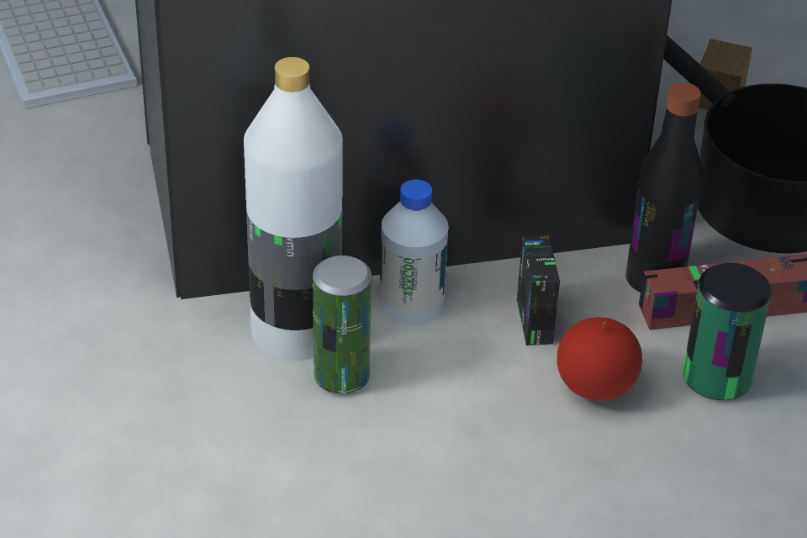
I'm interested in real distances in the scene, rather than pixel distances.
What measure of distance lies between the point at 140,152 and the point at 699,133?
619 mm

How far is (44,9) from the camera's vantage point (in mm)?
2145

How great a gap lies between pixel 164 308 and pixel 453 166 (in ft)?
1.040

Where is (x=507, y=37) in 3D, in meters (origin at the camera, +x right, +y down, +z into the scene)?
(0.096, -0.213, 1.672)

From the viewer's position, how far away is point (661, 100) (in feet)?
6.793

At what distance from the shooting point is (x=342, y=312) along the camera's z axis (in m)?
1.631

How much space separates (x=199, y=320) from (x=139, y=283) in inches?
3.25

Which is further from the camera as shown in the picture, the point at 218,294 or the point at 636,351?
the point at 218,294

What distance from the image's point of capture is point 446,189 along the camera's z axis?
1.778m

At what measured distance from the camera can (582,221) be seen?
1845mm

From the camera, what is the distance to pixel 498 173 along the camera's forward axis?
1.779m

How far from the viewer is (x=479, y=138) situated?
68.68 inches

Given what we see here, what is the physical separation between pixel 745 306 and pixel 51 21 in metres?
0.935

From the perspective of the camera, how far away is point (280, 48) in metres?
1.626

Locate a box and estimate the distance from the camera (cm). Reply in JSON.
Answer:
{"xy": [538, 290], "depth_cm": 171.4}

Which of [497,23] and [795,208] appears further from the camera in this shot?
[795,208]

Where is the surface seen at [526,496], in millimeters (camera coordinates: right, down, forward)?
(110, 203, 1617)
